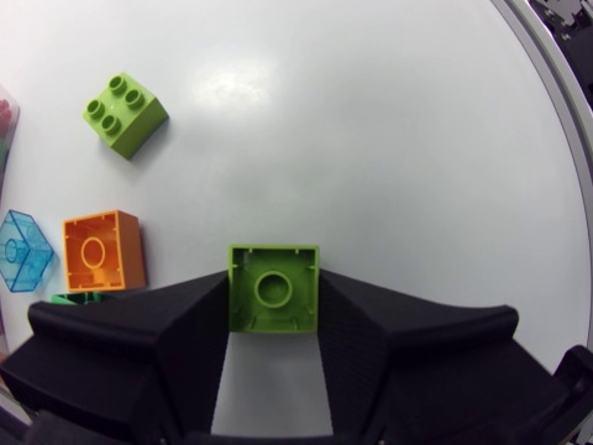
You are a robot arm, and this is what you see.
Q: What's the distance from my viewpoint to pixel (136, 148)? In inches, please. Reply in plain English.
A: Somewhere near 4.7 in.
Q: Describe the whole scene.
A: A black two-fingered gripper holds a green toy brick over a smooth white surface, with the brick's hollow underside facing the camera. To the left are another green brick with its studs up, an orange brick, a see-through blue brick and part of a darker green one. The curved edge of the surface shows on the right.
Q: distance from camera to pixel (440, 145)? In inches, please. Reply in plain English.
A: I'd say 5.2 in.
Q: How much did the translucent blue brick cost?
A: Can't tell from the photo.
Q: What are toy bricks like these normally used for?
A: They are snapped together to build toy structures and models.
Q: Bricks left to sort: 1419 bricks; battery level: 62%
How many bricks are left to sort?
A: 1419 bricks
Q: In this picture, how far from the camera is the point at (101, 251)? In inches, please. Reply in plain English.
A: The depth is 3.9 in.
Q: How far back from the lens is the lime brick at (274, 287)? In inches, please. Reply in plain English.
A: 4.0 in from the camera.
